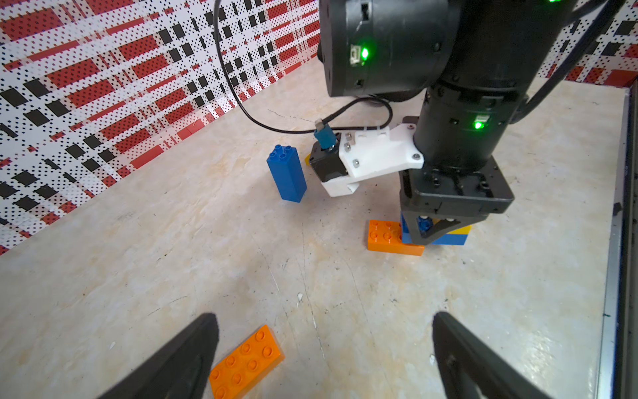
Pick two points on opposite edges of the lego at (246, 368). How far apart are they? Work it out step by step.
True span ~ 3.5 cm
Opposite edges: (232, 352), (258, 382)
Span in pixels = sqrt((258 - 232)**2 + (382 - 352)**2) = 40 px
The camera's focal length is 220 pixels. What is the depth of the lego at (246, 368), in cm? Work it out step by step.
Distance = focal length * true span / span in pixels = 220 * 3.5 / 40 = 19.2 cm
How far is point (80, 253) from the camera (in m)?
0.350
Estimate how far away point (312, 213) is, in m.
0.330
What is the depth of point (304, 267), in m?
0.280
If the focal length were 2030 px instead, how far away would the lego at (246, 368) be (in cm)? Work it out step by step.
Distance = focal length * true span / span in pixels = 2030 * 3.5 / 40 = 177.6 cm
